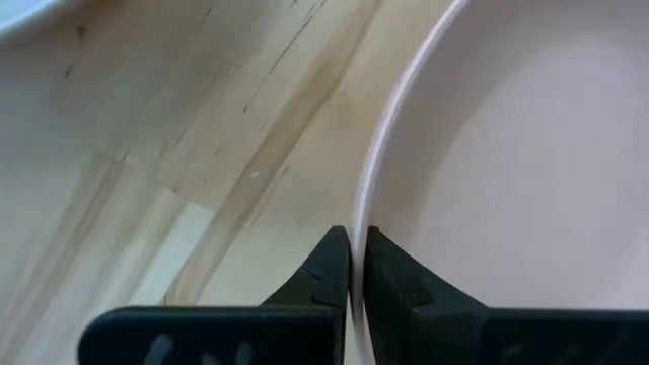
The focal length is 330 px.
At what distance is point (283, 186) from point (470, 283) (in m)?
0.093

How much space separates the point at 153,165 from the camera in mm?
103

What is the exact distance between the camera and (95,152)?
0.098m

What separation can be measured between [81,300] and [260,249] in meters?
0.061

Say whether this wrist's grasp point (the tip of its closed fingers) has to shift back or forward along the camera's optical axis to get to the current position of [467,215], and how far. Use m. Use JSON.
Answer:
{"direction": "forward", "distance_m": 0.026}

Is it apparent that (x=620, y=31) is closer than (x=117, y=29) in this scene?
No

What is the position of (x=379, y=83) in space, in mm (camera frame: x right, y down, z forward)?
(18, -35, 113)

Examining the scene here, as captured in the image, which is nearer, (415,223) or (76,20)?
(76,20)

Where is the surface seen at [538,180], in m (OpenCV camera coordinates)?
(0.093, -0.002, 0.143)

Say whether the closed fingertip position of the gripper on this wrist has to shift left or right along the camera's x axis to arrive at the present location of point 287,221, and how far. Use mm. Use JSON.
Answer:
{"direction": "left", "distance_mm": 24}

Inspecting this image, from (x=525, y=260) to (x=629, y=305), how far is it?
6.7 centimetres

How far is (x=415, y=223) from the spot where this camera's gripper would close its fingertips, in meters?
0.027

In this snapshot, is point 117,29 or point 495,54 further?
point 495,54

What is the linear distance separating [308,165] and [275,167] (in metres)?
0.012

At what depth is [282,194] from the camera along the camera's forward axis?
0.380ft

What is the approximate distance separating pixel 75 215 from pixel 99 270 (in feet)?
0.066

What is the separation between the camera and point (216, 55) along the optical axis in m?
0.099

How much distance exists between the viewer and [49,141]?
0.094 metres

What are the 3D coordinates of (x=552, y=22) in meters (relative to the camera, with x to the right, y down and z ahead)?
(0.082, -0.059, 0.117)

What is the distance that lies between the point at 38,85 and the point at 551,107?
177 mm

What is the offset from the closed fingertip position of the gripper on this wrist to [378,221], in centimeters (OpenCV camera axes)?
(0.8, -0.7, 0.3)

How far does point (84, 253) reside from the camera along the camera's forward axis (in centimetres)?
10.5

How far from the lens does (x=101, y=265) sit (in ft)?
0.354

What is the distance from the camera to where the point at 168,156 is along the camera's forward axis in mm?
103

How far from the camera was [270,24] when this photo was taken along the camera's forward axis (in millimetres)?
100
